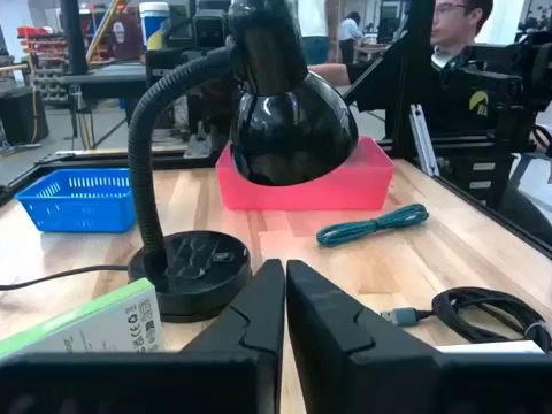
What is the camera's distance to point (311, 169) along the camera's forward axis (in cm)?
34.4

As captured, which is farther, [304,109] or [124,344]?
[304,109]

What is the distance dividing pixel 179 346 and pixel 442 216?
44.5 cm

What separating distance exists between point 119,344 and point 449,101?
84.8 centimetres

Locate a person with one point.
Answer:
(454,23)

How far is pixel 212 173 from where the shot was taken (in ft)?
2.594

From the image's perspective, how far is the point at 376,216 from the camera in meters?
0.600

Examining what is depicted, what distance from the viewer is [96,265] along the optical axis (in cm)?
47.1

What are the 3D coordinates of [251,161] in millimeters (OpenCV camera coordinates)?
(-24, -42, 349)

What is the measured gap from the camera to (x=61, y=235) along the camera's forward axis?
534 millimetres

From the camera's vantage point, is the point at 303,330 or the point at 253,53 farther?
the point at 253,53

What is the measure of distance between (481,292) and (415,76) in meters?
0.520

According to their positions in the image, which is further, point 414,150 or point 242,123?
point 414,150

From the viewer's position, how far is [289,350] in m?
0.332

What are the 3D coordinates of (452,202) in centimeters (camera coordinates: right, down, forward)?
(29.1, -0.7, 63.7)

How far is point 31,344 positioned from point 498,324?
15.29 inches

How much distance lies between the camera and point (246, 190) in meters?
0.602

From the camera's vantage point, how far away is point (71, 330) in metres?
0.220
